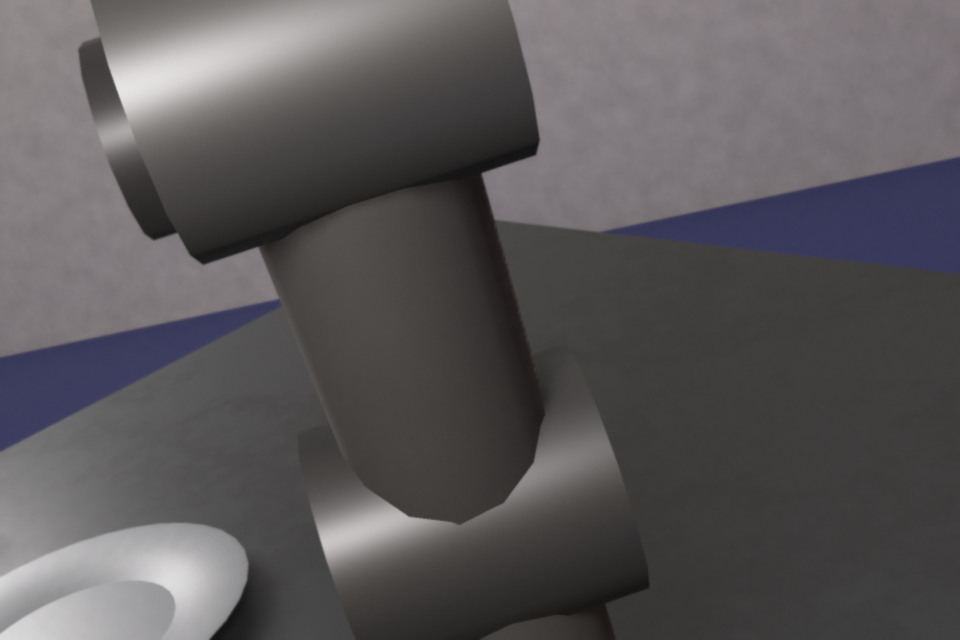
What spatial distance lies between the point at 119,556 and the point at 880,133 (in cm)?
274.4

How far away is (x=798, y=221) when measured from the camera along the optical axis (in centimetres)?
329.8

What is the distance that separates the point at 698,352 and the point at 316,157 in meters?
0.650

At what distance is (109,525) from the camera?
3.418ft

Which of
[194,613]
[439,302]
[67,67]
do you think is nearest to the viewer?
[439,302]

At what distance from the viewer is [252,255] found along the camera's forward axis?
384.6cm

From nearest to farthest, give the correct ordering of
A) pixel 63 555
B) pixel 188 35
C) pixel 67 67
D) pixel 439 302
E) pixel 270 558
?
1. pixel 188 35
2. pixel 439 302
3. pixel 270 558
4. pixel 63 555
5. pixel 67 67

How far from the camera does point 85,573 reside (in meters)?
0.962

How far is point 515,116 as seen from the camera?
41.3 centimetres

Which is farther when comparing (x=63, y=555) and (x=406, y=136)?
(x=63, y=555)

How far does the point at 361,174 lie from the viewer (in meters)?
0.414

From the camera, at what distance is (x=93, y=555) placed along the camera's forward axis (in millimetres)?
975

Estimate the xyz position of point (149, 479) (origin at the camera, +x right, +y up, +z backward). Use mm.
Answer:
(-243, -117, -1096)

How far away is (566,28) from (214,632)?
276.3 centimetres

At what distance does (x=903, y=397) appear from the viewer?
2.881 feet

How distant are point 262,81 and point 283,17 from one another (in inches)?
0.69

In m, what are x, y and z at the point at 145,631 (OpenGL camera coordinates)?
(-0.197, -0.183, -0.877)

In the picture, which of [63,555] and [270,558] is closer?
[270,558]

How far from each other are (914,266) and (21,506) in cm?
214.5

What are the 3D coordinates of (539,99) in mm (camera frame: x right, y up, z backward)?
(140, 520, -3520)

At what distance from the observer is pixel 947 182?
3.251 m

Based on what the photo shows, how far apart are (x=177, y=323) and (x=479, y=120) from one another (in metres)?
3.624

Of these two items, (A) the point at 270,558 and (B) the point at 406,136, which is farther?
(A) the point at 270,558
